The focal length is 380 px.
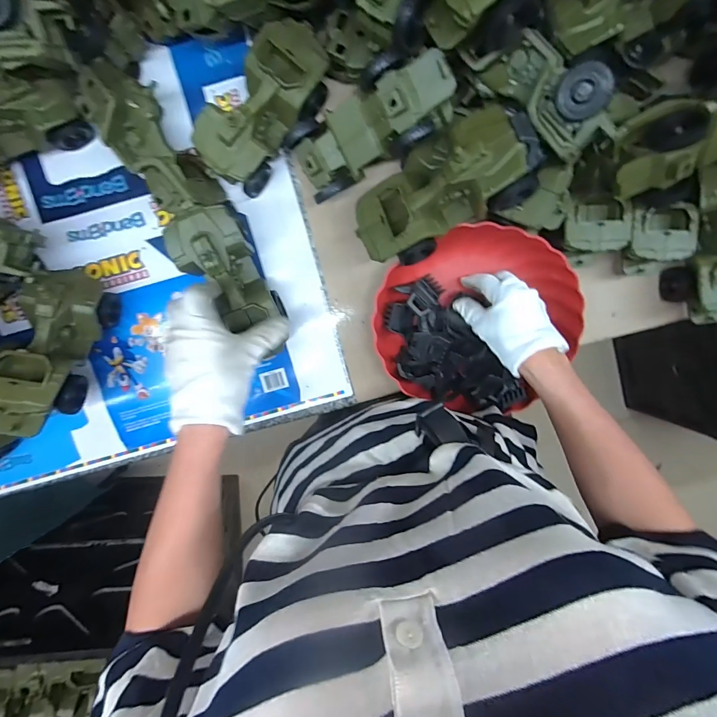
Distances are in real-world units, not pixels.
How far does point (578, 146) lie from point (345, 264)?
286mm

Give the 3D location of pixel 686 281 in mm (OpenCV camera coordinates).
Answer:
(408, -96, 477)

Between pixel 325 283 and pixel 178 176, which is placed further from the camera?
pixel 325 283

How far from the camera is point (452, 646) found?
175 millimetres

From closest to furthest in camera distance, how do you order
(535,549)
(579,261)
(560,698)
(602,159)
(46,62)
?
(560,698)
(535,549)
(46,62)
(602,159)
(579,261)

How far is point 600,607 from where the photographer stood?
0.177 metres

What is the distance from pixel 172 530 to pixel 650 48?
2.230 feet

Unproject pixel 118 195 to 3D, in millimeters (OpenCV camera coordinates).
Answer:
(-307, -208, 489)

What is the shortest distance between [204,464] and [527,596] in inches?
10.80

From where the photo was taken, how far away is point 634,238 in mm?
444

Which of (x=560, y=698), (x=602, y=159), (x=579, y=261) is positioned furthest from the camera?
(x=579, y=261)

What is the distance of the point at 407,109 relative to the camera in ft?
1.206

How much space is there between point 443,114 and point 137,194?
1.259 feet

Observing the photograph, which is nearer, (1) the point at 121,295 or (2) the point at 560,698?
(2) the point at 560,698

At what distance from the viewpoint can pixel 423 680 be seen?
0.161 m

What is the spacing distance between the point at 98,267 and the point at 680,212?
72.0 centimetres

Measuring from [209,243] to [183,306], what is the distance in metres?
0.083

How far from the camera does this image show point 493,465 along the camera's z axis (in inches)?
11.56

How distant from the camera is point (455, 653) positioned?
0.172 metres

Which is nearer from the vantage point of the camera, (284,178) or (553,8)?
(553,8)

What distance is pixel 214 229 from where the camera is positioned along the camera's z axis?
0.410 metres

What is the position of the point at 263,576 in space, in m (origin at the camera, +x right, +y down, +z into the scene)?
(-0.066, 0.151, 0.266)

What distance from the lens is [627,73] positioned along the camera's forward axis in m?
0.437
